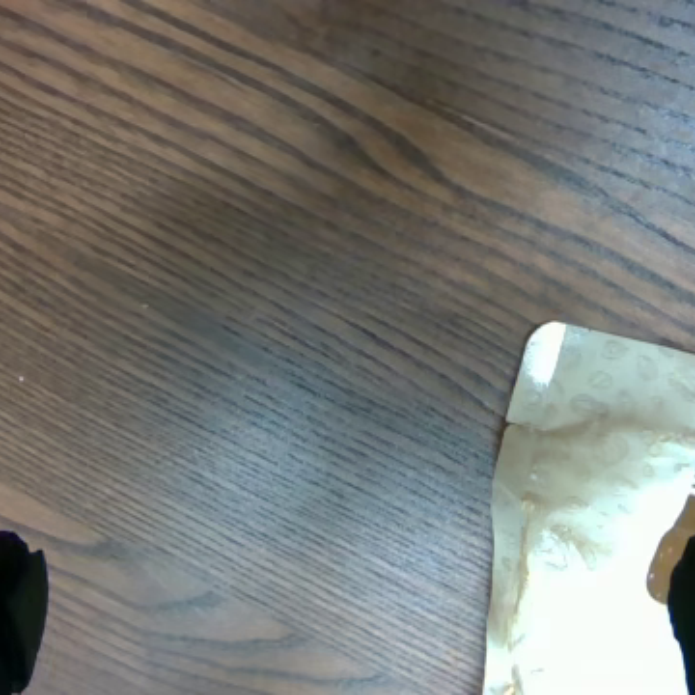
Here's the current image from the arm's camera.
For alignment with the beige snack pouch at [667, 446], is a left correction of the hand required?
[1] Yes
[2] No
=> 2
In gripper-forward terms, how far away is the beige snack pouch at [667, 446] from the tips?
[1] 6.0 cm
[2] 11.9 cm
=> 1
